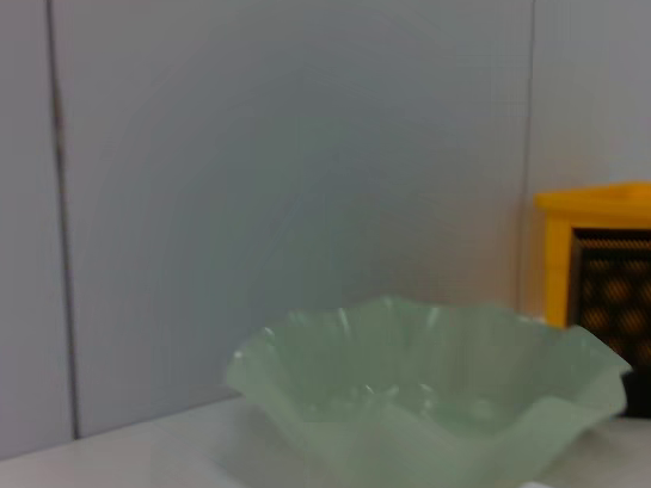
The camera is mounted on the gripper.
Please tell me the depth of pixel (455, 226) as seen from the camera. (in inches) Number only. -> 23.6
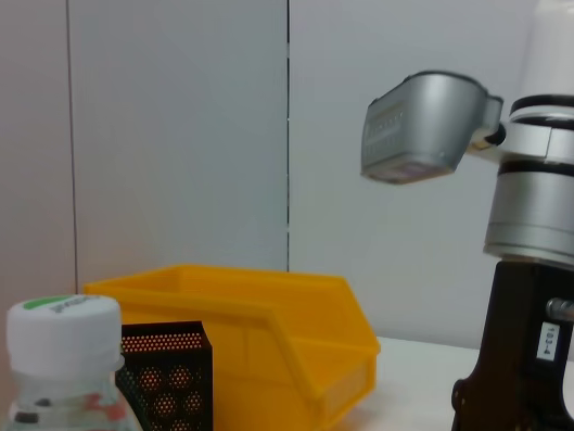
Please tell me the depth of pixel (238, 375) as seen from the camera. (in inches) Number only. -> 19.5
